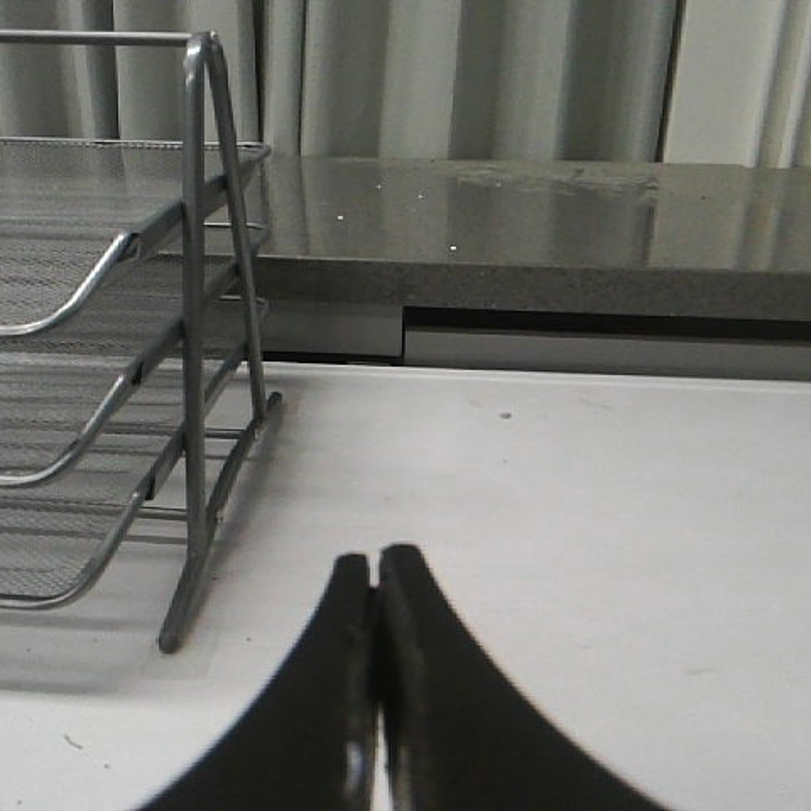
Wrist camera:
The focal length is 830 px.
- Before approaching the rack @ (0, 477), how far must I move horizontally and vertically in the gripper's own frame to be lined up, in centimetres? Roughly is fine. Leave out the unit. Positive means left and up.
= (15, -8)
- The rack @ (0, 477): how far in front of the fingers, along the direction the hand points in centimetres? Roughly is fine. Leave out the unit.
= 20
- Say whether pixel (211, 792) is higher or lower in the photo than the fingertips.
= lower
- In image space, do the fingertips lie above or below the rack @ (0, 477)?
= below
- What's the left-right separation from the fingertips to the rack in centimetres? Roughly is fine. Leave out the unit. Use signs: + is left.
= 15
